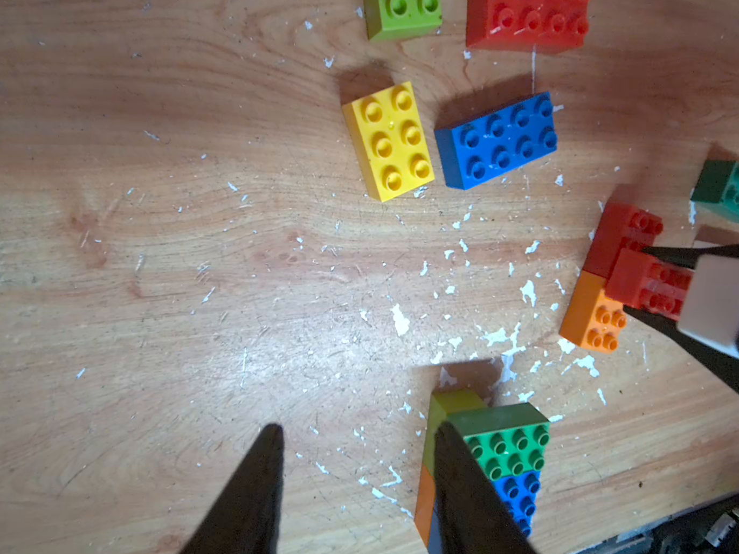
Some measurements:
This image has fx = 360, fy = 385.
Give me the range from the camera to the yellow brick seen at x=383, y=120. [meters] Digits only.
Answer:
0.174
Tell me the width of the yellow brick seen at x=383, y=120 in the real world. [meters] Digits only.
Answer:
0.035
